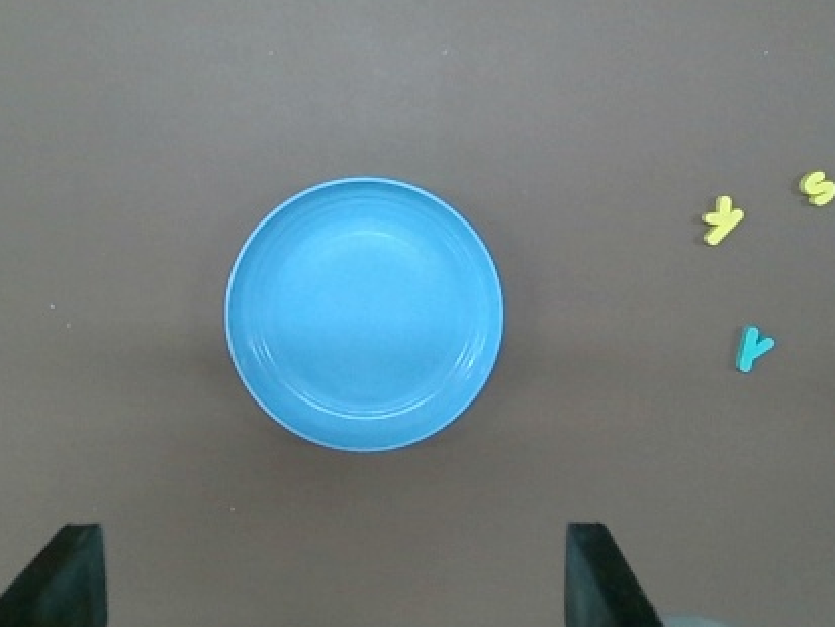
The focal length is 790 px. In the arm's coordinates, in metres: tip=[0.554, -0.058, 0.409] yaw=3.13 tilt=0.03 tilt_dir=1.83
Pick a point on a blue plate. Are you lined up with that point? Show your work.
Blue plate: pixel (364, 288)
Spot straight below the gripper: (368, 265)
Error right in the picture: about -0.003 m
Error up in the picture: about -0.017 m
Picture right, in the arm's axes = (cos(yaw), sin(yaw)) = (cos(3.13), sin(3.13)) = (-1.000, 0.012)
Picture up, in the arm's axes = (-sin(yaw), cos(yaw)) = (-0.012, -1.000)
Move = error right * picture right + error up * picture up = -0.003 * (-1.000, 0.012) + (-0.017) * (-0.012, -1.000) = (0.003, 0.017) m
Target = tip + move = (0.554, -0.058) + (0.003, 0.017) = (0.557, -0.041) m
Distance to move = sqrt(0.003^2 + 0.017^2) = 0.017 m
Lined up (within 0.02 m)? 0.017 < 0.02, so yes
